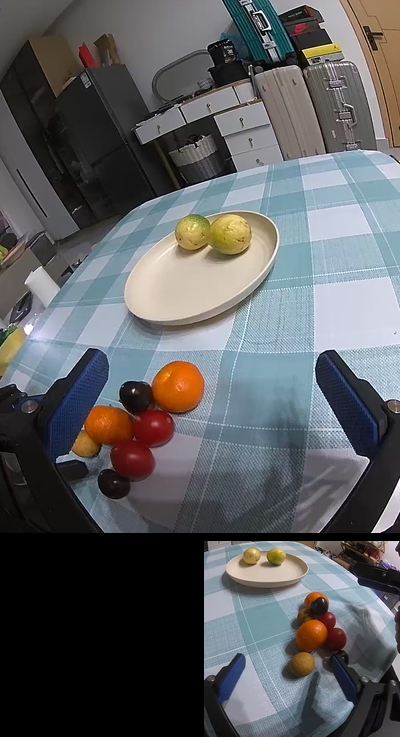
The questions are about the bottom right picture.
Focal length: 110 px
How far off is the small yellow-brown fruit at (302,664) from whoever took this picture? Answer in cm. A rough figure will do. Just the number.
11

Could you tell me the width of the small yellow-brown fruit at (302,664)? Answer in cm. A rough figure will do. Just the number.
3

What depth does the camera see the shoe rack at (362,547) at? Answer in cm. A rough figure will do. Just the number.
113

